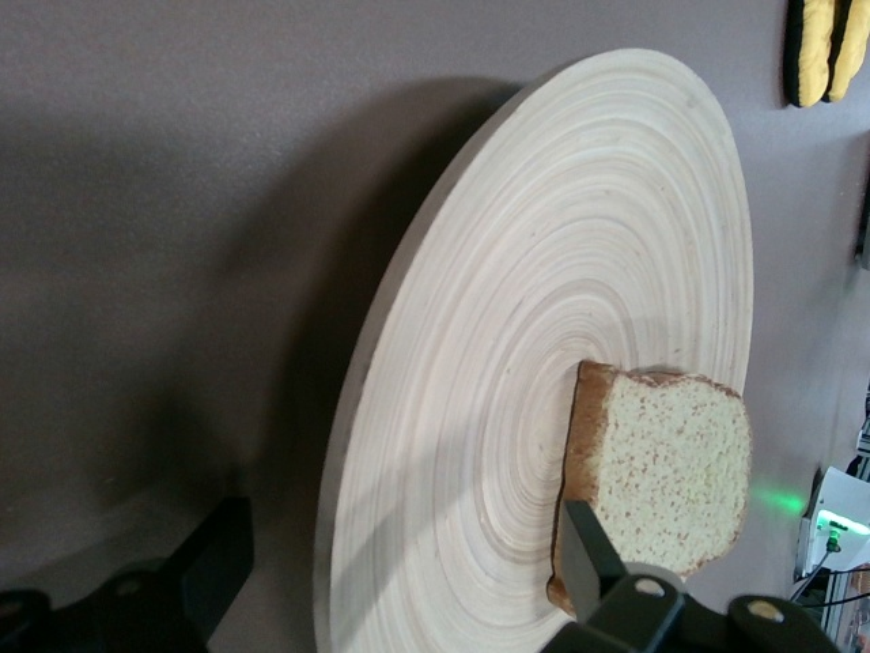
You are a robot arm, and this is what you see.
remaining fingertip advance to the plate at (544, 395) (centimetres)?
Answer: 6.6 cm.
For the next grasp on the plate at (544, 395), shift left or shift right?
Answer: Right.
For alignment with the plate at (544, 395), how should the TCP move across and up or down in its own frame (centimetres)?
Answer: 5.5 cm to the right, 3.0 cm up.
